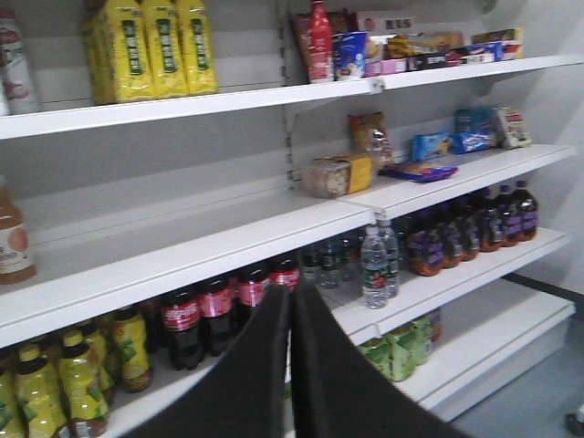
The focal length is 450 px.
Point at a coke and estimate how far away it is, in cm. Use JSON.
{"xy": [213, 297], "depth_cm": 100.3}
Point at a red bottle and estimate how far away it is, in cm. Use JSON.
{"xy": [181, 315], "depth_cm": 96.9}
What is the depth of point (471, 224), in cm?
140.7
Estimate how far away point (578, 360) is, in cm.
159.2
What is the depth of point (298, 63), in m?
1.237
